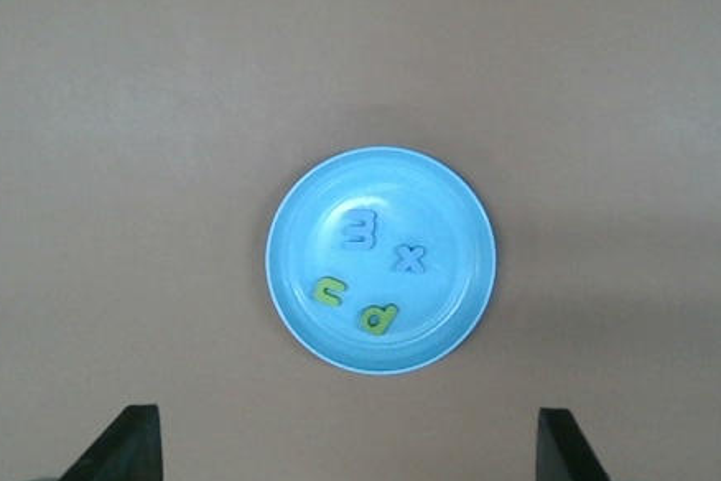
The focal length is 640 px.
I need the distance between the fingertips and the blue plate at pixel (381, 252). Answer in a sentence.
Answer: The blue plate is located 41.2 centimetres from the end effector's fingertips.
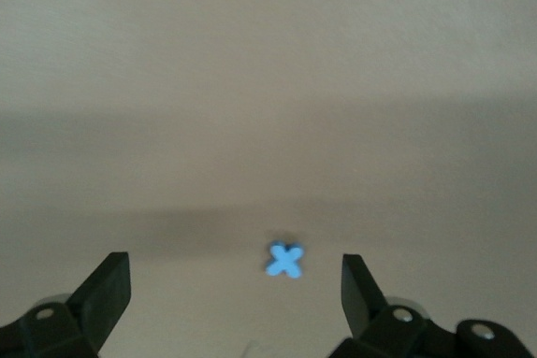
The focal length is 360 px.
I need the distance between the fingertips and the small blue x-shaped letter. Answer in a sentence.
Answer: The small blue x-shaped letter is located 9.9 centimetres from the end effector's fingertips.
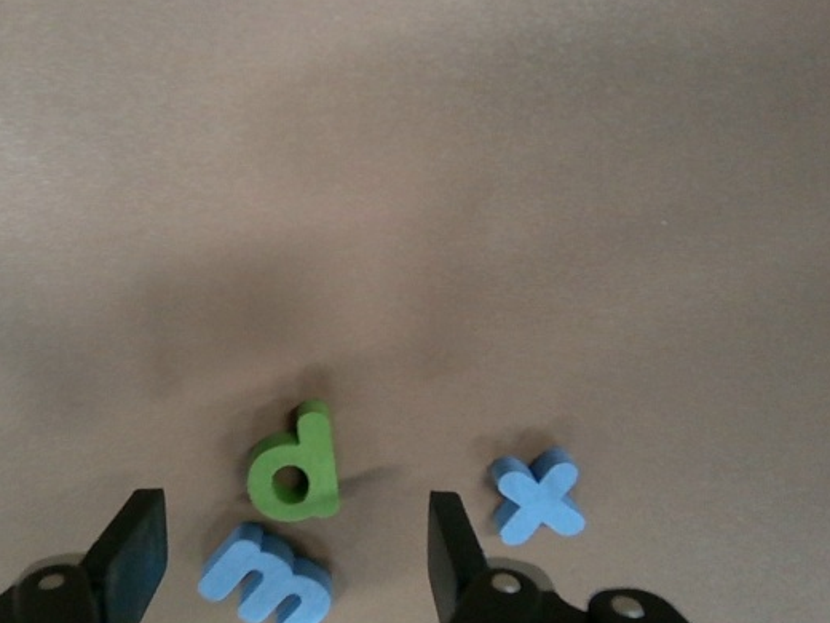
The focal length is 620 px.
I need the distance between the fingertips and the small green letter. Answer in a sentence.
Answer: The small green letter is located 2.4 centimetres from the end effector's fingertips.
